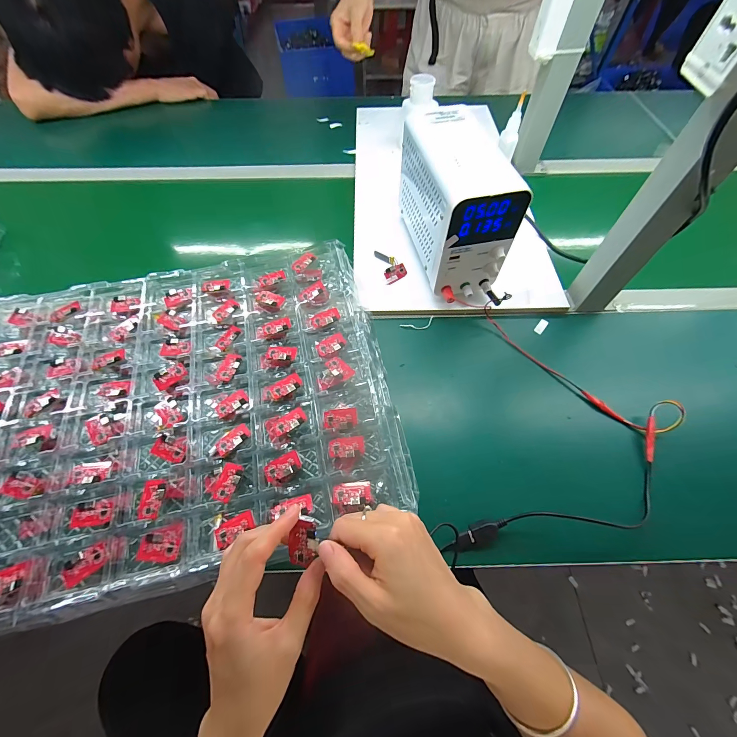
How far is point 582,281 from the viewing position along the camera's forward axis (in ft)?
1.428

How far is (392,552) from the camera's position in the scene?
20.5cm

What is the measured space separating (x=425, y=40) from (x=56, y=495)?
1.211m

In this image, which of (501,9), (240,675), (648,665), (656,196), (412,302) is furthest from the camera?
(648,665)

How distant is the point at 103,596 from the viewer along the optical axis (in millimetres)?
266

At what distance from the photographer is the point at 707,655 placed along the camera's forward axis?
0.826m

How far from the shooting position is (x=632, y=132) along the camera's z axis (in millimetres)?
805

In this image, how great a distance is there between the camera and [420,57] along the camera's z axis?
872mm

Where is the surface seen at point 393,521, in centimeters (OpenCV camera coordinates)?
(1.7, 10.6, 22.1)

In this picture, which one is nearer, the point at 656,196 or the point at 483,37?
the point at 656,196

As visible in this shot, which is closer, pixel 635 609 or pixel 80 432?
pixel 80 432

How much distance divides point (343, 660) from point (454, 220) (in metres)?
0.521

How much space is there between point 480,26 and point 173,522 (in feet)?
3.858

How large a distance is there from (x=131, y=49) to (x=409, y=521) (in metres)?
1.125

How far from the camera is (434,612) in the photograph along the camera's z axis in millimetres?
197

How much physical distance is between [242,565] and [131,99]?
3.331ft

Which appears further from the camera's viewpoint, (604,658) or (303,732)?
(604,658)

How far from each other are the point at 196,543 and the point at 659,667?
1.213m

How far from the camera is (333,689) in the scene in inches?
14.41

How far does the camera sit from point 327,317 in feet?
1.326

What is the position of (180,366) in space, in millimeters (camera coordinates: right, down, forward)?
(-225, -2, 385)

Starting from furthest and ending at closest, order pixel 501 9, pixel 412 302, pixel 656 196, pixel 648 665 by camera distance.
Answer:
1. pixel 648 665
2. pixel 501 9
3. pixel 412 302
4. pixel 656 196

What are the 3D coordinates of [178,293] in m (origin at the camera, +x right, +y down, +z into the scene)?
(-0.261, -0.103, 0.441)
